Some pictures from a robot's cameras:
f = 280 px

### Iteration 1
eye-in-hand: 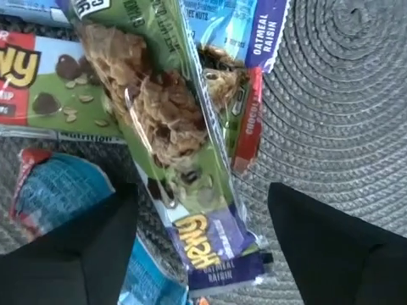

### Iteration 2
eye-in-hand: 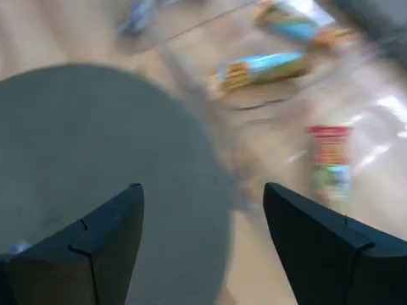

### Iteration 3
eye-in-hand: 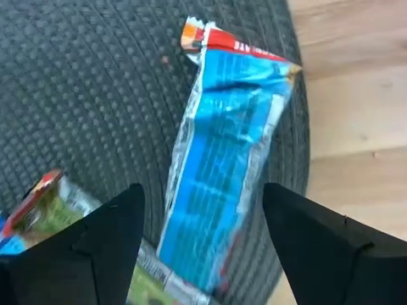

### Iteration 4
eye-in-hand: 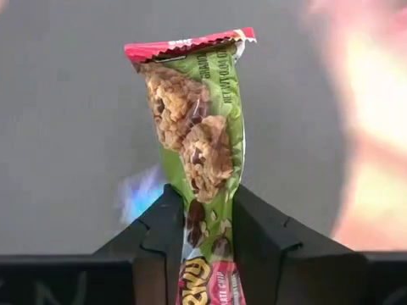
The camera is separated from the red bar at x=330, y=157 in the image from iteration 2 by 0.289 metres.
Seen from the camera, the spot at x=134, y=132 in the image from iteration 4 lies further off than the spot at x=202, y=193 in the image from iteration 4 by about 0.150 metres.
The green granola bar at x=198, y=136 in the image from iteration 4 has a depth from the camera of 0.087 metres.
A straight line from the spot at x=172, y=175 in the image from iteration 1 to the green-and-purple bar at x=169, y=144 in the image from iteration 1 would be 0.010 metres long.
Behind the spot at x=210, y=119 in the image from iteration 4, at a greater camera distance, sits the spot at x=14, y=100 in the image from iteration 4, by 0.153 metres.
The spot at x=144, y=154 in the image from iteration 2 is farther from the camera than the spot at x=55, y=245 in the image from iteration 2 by 0.243 metres.
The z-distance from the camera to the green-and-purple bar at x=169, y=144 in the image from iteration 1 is 0.079 metres.
